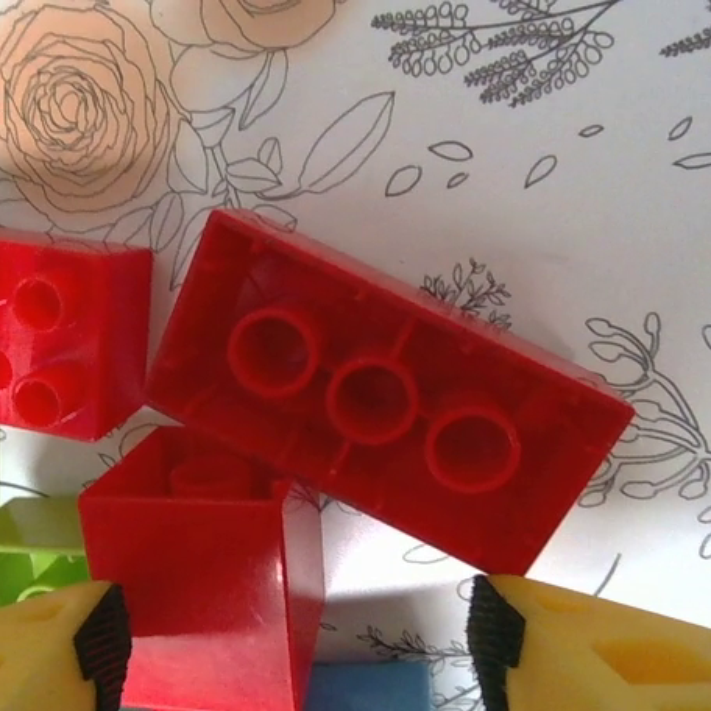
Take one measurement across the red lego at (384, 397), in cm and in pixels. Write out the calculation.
Real size ≈ 6.5 cm
Endpoints: (180, 299), (580, 492)
Apparent size = √((580 − 180)² + (492 − 299)²) = 444 px
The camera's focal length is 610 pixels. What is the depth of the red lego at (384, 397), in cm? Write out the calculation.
Depth = focal length × real size / apparent size = 610 × 6.5 / 444 = 8.9 cm
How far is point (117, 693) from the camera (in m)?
0.09
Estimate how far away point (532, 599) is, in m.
0.08
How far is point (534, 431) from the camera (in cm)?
8.8
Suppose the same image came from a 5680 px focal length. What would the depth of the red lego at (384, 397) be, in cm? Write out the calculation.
Depth = focal length × real size / apparent size = 5680 × 6.5 / 444 = 83.2 cm
